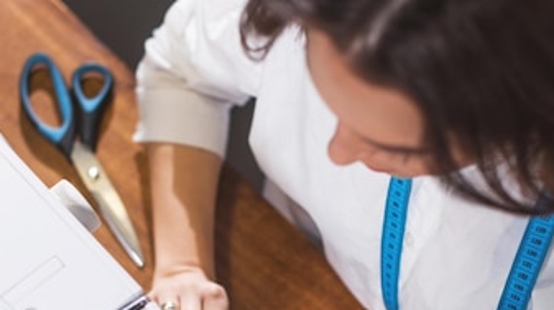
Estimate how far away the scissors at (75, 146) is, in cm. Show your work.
Edges: (103, 65), (138, 268)
Actual size across the view ≈ 25.2 cm
Apparent size = √((138 - 103)² + (268 - 65)²) = 206 px
Focal length ≈ 1160 px
Distance = focal length · actual size / apparent size = 1160 · 25.2 / 206 = 141.9 cm
